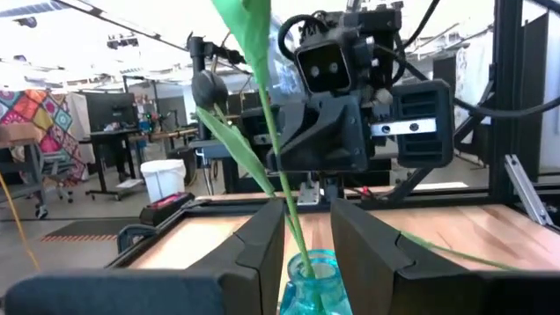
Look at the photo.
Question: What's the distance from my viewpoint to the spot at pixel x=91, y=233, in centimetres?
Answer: 284.3cm.

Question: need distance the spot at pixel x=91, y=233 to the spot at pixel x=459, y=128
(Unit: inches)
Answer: 130.1in.

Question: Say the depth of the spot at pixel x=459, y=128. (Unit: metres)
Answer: 0.588m.

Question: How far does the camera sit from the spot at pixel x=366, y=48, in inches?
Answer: 9.0in.

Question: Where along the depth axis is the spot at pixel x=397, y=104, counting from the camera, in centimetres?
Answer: 20.8cm.

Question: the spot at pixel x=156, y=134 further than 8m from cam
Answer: No.

